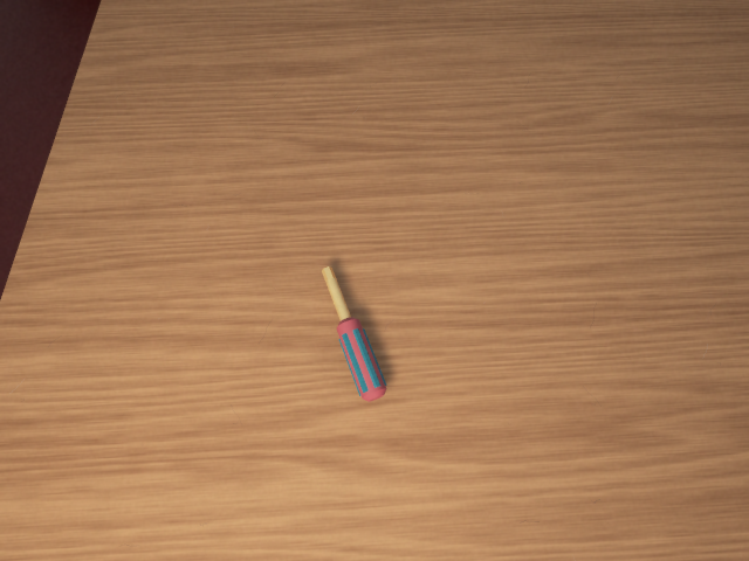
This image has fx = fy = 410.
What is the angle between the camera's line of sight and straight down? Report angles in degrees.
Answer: Approx. 23 deg.
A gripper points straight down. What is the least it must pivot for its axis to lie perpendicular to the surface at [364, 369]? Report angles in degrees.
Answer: Approx. 7 deg.
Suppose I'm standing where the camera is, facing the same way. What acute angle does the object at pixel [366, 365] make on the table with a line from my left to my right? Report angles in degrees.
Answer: Approx. 68 deg.
